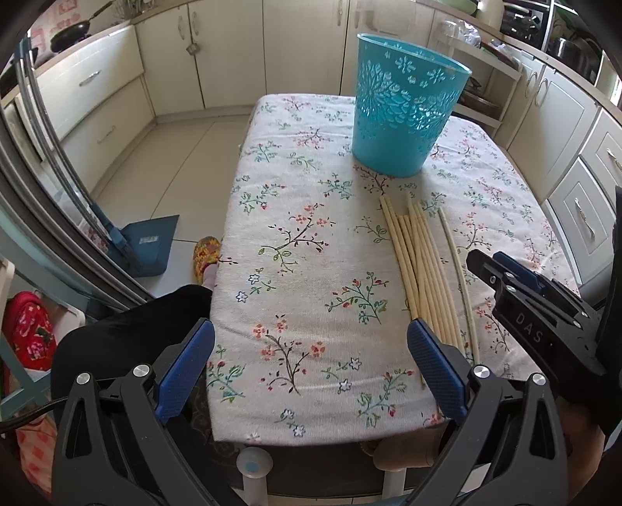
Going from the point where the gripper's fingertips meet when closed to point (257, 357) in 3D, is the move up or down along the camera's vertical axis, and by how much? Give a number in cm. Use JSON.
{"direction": "down", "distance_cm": 4.1}

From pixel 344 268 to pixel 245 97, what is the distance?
48.79 inches

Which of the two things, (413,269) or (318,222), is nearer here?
(413,269)

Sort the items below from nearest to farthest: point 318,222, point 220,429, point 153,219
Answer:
point 220,429 → point 318,222 → point 153,219

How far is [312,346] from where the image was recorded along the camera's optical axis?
0.550 ft

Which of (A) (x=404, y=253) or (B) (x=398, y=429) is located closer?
(B) (x=398, y=429)

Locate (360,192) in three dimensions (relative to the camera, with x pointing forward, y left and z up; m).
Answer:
(0.259, -0.057, 0.068)

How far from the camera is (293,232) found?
22.4 centimetres

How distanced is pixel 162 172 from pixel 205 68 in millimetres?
589

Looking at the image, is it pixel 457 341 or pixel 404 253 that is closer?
pixel 457 341

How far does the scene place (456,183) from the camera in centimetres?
28.4

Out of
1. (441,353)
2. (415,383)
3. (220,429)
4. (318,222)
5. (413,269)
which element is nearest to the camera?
(441,353)

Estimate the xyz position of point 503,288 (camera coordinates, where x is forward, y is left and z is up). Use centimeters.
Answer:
(10.0, -10.8, -2.0)

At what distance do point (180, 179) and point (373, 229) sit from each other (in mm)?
940

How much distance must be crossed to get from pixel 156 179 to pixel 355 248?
104.3cm

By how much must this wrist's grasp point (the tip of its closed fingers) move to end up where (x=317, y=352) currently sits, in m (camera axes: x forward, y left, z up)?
(0.035, -0.006, -0.038)

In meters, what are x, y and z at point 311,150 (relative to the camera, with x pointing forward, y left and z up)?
(0.294, -0.003, 0.134)

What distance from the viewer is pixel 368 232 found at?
0.23m

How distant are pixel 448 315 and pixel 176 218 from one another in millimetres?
862

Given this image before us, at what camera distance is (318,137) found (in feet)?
1.02

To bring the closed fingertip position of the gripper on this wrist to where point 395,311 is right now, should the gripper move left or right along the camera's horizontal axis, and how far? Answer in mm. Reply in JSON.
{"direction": "right", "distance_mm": 72}

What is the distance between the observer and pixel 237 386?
0.481ft

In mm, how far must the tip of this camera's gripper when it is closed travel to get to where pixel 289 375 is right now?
59

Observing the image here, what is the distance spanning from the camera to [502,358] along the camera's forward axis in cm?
15.6

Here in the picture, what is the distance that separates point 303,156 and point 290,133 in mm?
60

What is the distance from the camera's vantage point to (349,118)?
0.35 metres

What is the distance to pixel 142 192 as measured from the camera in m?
0.84
